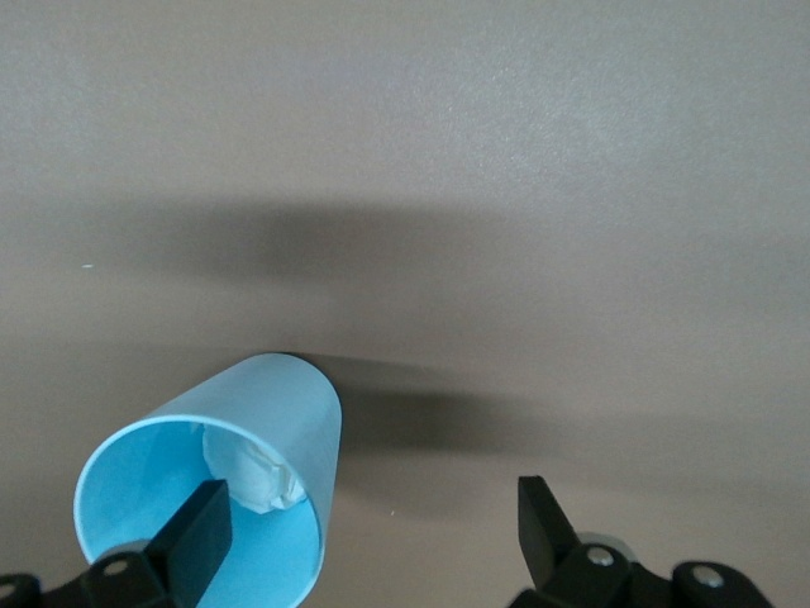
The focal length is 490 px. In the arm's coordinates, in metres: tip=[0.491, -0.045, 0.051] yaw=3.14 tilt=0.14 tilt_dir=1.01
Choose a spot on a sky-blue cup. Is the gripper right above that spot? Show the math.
Sky-blue cup: at (274, 399)
Where the gripper would land: (392, 408)
Error right in the picture ≈ -0.036 m
Error up in the picture ≈ 0.026 m
Picture right, in the arm's axes = (cos(yaw), sin(yaw)) = (cos(3.14), sin(3.14)) = (-1.000, 0.002)
Picture up, in the arm's axes = (-sin(yaw), cos(yaw)) = (-0.002, -1.000)
Move = error right × picture right + error up × picture up = -0.036 × (-1.000, 0.002) + 0.026 × (-0.002, -1.000) = (0.036, -0.026) m
New position = tip + move = (0.491, -0.045) + (0.036, -0.026) = (0.527, -0.071) m
Distance to move = √(0.036² + (-0.026)²) = 0.044 m
Lined up (within 0.02 m)? 0.044 ≥ 0.02, so no
